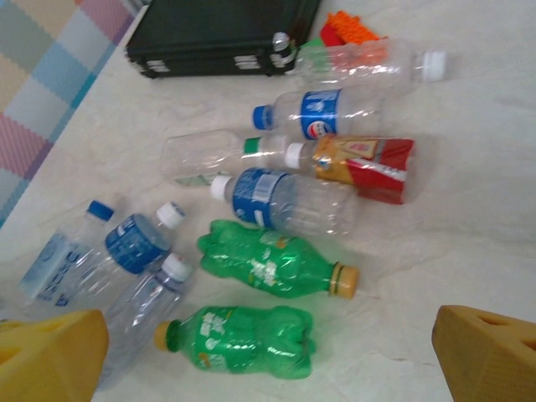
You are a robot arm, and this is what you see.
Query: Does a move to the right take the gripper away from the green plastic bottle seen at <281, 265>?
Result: No
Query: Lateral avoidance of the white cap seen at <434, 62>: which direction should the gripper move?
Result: Left
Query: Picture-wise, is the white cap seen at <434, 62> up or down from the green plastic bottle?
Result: Up
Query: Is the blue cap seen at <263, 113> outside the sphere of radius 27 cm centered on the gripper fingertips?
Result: Yes
